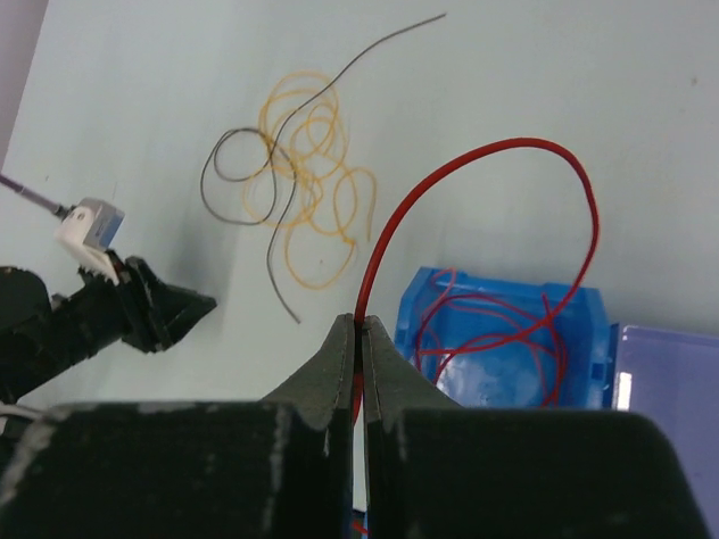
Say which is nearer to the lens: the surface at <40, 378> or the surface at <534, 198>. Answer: The surface at <40, 378>, I think.
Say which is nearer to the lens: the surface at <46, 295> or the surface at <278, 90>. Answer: The surface at <46, 295>, I think.
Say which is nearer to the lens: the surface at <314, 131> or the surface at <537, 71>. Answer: The surface at <537, 71>, I think.
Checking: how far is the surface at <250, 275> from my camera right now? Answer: I'd estimate 20.9 inches.
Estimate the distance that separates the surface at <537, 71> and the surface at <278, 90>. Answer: My estimate is 12.1 inches.
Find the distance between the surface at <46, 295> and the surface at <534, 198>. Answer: Approximately 17.2 inches.
